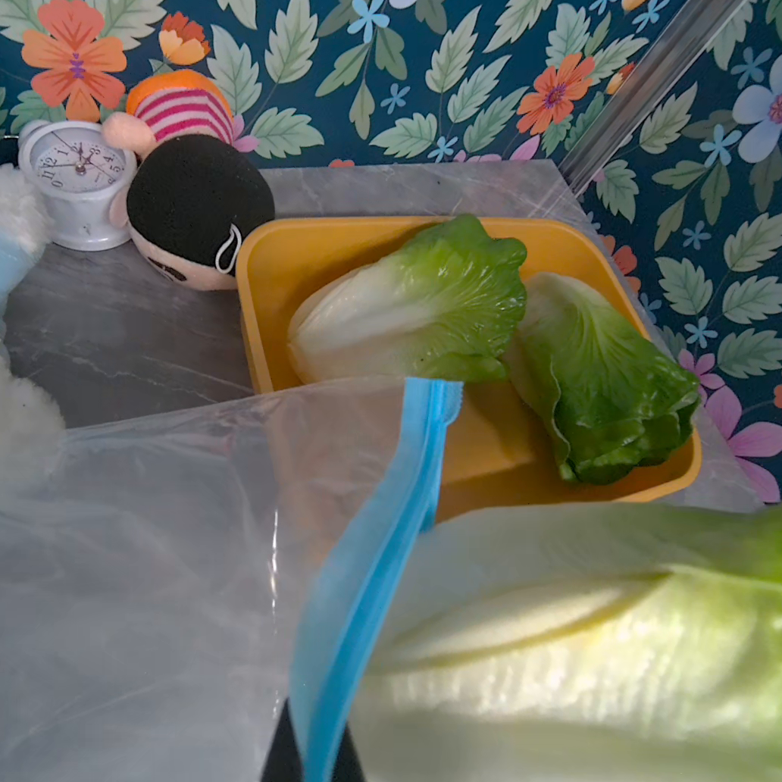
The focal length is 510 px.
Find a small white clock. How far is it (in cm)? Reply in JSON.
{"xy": [79, 169], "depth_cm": 36.9}
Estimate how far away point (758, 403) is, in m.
0.56
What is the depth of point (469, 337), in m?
0.38
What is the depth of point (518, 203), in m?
0.59
